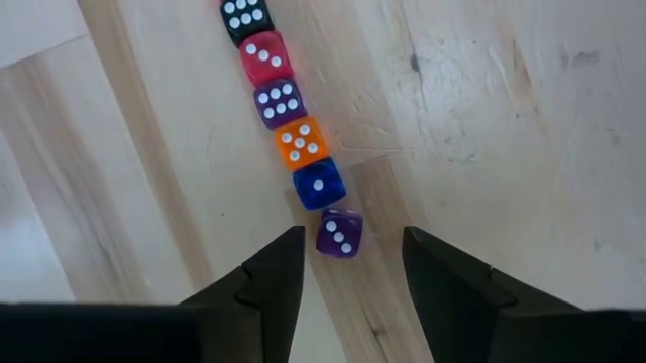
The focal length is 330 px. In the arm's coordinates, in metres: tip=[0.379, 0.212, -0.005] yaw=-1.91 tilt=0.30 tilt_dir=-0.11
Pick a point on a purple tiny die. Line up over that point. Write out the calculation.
Purple tiny die: at (339, 232)
Where the gripper would land: (356, 237)
Gap right in the image ≈ -0.005 m
Gap up in the image ≈ 0.002 m
Image right, in the arm's axes = (cos(yaw), sin(yaw)) = (cos(-1.91), sin(-1.91)) = (-0.333, -0.943)
Image up, in the arm's axes = (-sin(yaw), cos(yaw)) = (0.943, -0.333)
Move = gap right × image right + gap up × image up = -0.005 × (-0.333, -0.943) + 0.002 × (0.943, -0.333) = (0.004, 0.004) m
Goal = tip + move = (0.379, 0.212) + (0.004, 0.004) = (0.383, 0.216) m
Distance to move = √(0.004² + 0.004²) = 0.006 m
Lined up before moving (within 0.02 m)? 0.006 < 0.02, so yes
